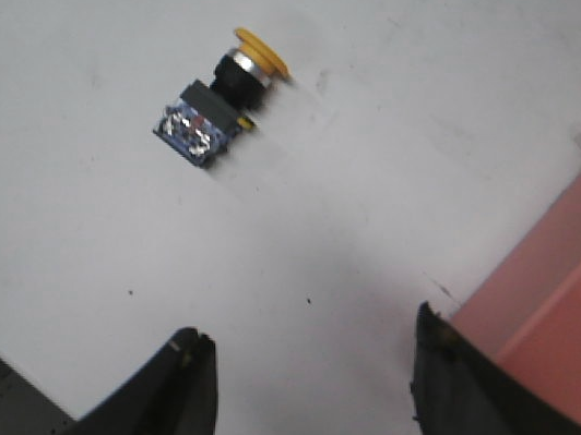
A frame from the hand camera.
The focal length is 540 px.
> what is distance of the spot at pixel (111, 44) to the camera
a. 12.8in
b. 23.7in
a.
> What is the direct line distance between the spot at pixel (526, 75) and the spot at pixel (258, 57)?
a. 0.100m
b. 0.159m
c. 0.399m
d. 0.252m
b.
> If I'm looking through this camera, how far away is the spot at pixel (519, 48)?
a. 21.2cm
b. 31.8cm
b.
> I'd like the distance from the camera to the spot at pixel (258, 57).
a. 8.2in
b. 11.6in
b.
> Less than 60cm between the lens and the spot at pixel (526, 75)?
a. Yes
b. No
a.
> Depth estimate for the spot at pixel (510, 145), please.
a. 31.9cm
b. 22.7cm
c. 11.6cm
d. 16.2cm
a.
